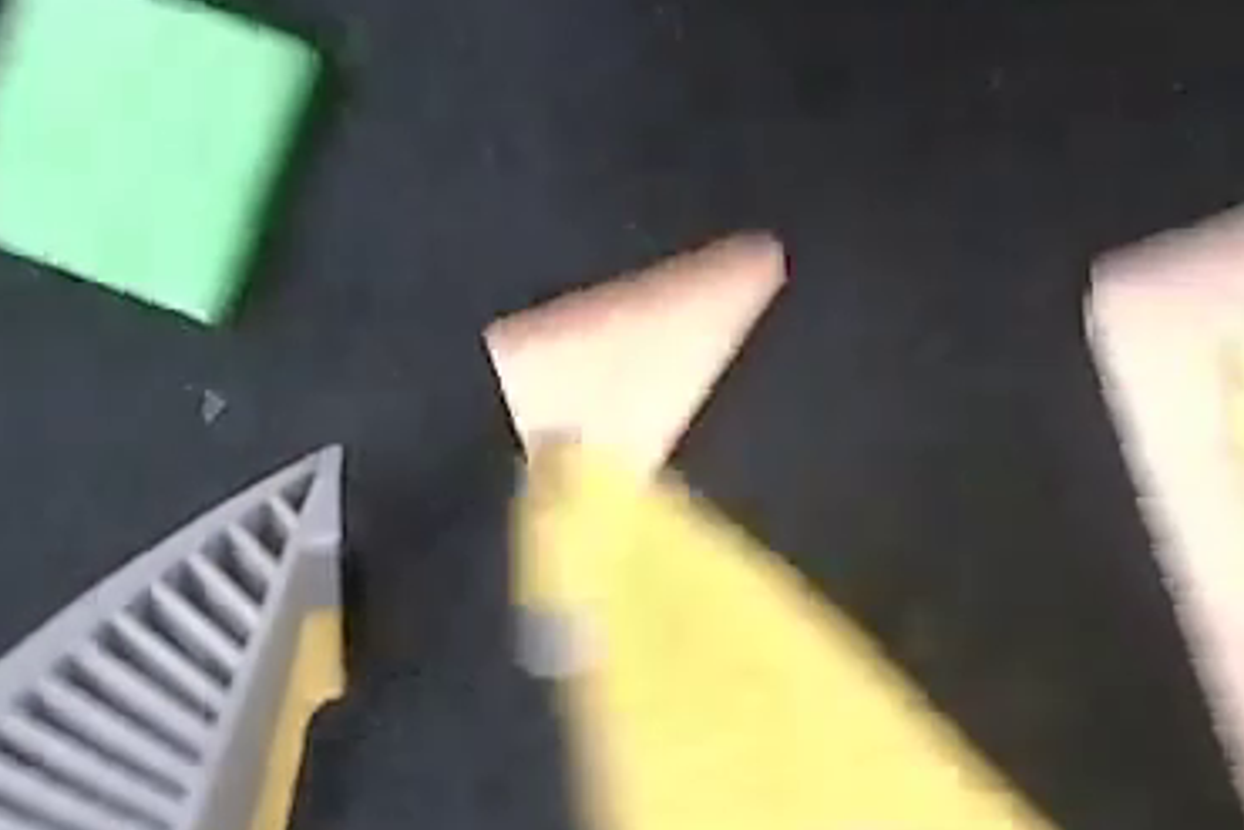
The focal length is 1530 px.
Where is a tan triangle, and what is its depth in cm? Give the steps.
Location: (637, 344)
Edge pixels: (513, 416), (748, 334)
Size in the image = √((748 - 513)² + (416 - 334)²) = 249 px
Actual size ≈ 2.9 cm
Distance from the camera = focal length × actual size / size in the image = 1530 × 2.9 / 249 = 17.8 cm
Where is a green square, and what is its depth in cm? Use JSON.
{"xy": [132, 129], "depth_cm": 17.0}
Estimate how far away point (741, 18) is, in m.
0.17
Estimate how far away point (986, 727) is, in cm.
17.9
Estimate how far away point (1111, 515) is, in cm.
17.3
